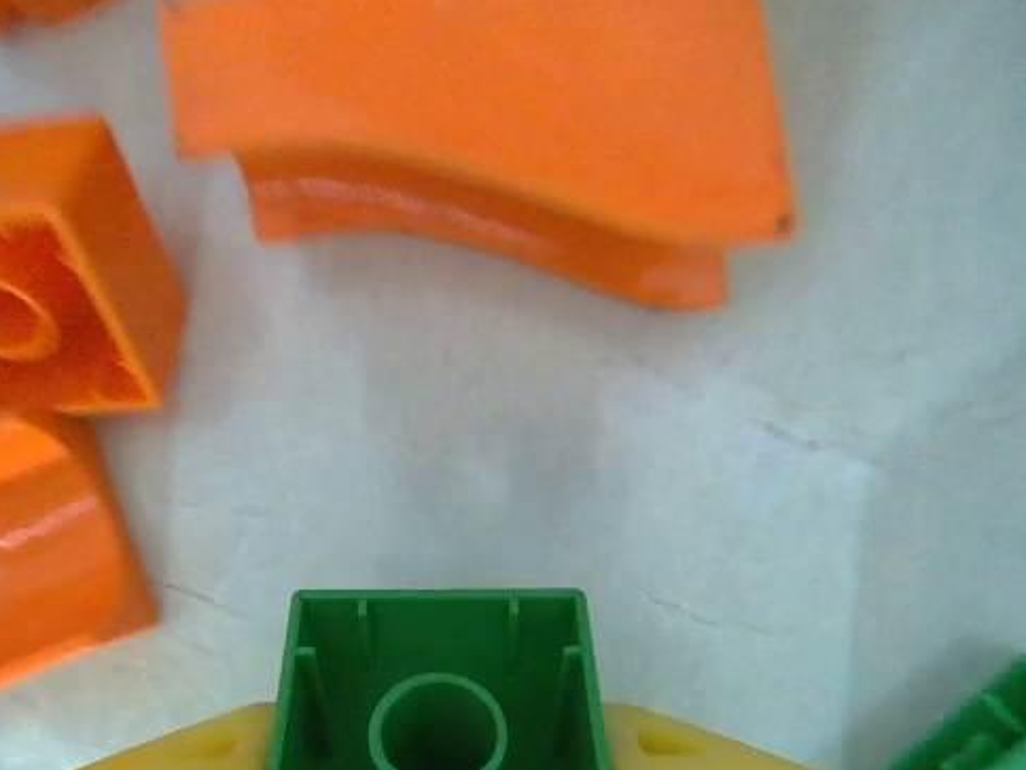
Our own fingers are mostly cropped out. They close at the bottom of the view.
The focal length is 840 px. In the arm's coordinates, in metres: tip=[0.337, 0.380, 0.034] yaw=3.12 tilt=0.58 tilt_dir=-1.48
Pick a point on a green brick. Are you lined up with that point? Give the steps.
Green brick: pixel (439, 743)
Going straight down, the gripper lands at: (438, 752)
Offset right in the image ≈ 0.000 m
Offset up in the image ≈ 0.001 m
Image right, in the arm's axes = (cos(yaw), sin(yaw)) = (cos(3.12), sin(3.12)) = (-1.000, 0.022)
Image up, in the arm's axes = (-sin(yaw), cos(yaw)) = (-0.022, -1.000)
Move = offset right · image right + offset up · image up = 0.000 · (-1.000, 0.022) + 0.001 · (-0.022, -1.000) = (0.000, -0.001) m
New position = tip + move = (0.337, 0.380) + (0.000, -0.001) = (0.337, 0.379) m
Length of the move = √(0.000² + (-0.001)²) = 0.001 m
Lined up (within 0.02 m)? 0.001 < 0.02, so yes
